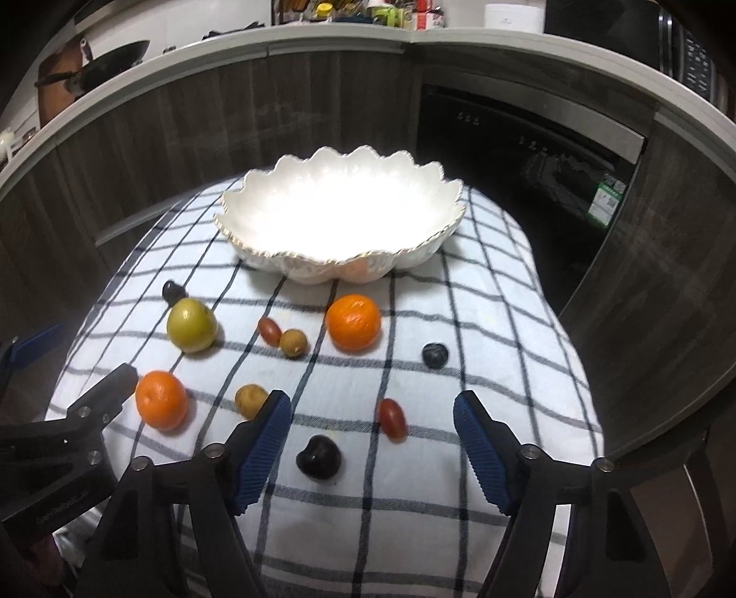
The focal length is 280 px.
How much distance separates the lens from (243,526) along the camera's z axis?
0.133 m

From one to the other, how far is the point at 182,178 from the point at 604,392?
42.43 inches

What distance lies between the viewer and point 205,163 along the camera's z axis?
1.791ft

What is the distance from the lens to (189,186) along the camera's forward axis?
0.568m

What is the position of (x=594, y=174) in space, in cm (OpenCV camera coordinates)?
(36.1, -23.2, 30.9)

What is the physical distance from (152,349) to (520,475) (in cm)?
30.5

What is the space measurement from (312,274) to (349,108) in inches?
25.24

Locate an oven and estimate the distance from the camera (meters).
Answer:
[529,152], 0.413 meters

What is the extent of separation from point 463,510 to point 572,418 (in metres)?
0.116

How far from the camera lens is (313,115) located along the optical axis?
583 millimetres

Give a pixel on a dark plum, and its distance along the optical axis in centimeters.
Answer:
(319, 458), 15.4 centimeters

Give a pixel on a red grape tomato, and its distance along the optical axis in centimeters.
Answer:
[392, 418], 18.0 centimeters

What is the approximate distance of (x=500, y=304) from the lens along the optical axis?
0.859 feet

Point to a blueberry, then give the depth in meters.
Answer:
(435,354), 0.217 meters

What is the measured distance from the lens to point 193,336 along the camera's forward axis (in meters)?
0.200

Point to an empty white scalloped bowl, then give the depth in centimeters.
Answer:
[340, 207], 37.8 centimeters

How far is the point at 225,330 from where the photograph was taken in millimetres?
243

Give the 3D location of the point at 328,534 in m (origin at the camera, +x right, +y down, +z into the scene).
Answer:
(-0.027, 0.134, 0.136)

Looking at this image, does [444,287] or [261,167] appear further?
[261,167]

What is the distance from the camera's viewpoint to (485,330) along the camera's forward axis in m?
0.242

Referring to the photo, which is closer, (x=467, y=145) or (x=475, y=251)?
(x=475, y=251)

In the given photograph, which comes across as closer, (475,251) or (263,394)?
(263,394)
